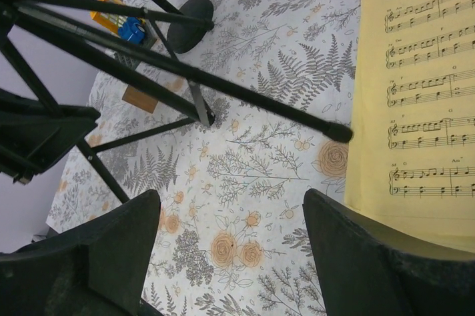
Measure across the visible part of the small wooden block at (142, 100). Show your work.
Physical size ≈ 6.1 cm
Opposite edges: (124, 92), (155, 107)
Size in the image = sqrt((155 - 124)^2 + (107 - 92)^2) = 34 px
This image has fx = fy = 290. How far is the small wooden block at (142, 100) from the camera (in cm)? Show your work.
Distance = focal length * physical size / size in the image = 290 * 6.1 / 34 = 52.0 cm
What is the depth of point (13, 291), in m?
0.052
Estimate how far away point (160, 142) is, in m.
0.503
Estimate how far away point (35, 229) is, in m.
0.779
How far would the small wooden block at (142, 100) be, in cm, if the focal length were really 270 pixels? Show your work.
Distance = focal length * physical size / size in the image = 270 * 6.1 / 34 = 48.4 cm
